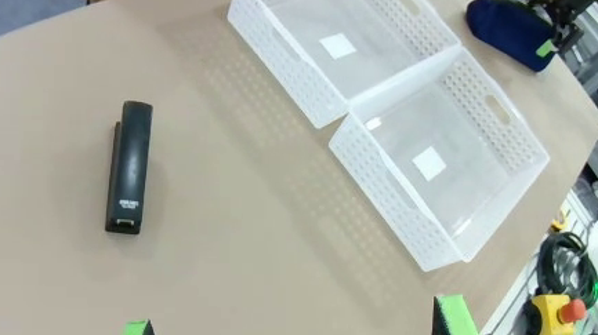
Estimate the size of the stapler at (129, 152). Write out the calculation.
Physical size ≈ 12.0 cm
Endpoints: (122, 232), (135, 101)
Size in the image = √((135 - 122)² + (232 - 101)²) = 132 px
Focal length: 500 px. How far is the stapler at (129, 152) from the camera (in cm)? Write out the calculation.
Distance = focal length × physical size / size in the image = 500 × 12.0 / 132 = 45.5 cm
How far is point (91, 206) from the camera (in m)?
0.458
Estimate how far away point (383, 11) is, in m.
0.744
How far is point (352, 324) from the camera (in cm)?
49.7
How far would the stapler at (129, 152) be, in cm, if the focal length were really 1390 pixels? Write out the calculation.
Distance = focal length × physical size / size in the image = 1390 × 12.0 / 132 = 126.4 cm
